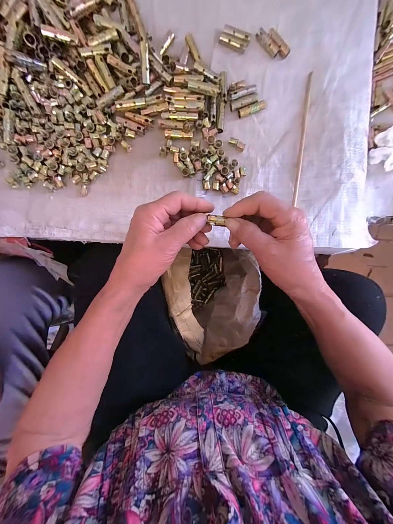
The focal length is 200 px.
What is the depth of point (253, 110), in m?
0.284
